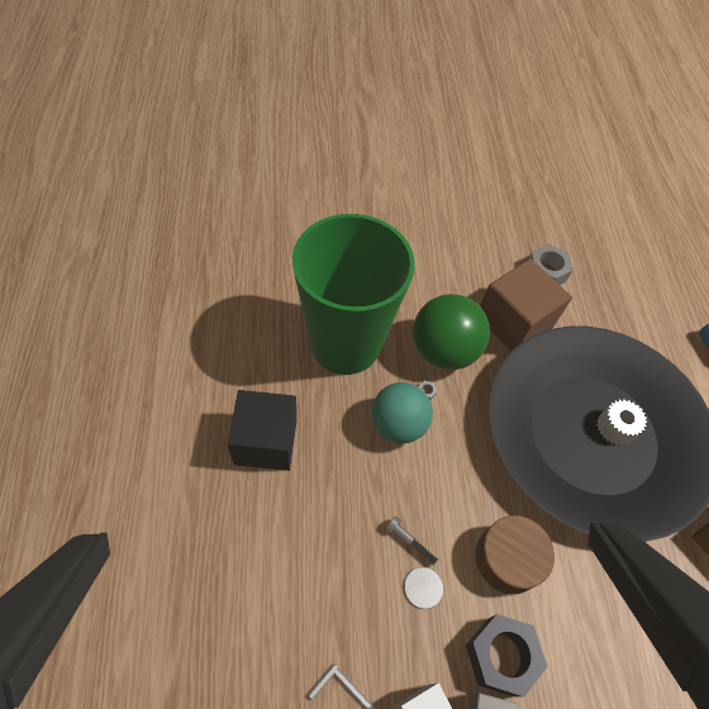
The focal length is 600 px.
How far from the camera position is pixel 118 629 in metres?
0.362

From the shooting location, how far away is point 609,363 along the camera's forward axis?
0.466 meters

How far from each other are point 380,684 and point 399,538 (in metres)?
0.086

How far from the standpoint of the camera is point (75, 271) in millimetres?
490

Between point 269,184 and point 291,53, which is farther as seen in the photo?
point 291,53

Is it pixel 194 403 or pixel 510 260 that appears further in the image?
pixel 510 260

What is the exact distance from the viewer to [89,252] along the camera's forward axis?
50.0 centimetres

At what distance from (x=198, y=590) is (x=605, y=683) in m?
0.255

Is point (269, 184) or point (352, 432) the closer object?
point (352, 432)

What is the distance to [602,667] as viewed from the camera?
0.369 meters

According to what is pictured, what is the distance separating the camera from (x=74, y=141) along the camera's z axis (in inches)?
22.18

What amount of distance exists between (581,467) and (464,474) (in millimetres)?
85

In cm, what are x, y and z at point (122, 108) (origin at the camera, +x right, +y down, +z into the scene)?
(-22.7, -24.1, 59.0)

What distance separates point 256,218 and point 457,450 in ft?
0.872

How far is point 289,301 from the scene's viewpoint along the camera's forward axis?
48.8cm

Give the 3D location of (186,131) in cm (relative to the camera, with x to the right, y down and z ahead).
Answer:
(-16.1, -21.5, 58.0)

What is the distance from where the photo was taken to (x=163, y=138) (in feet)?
1.879
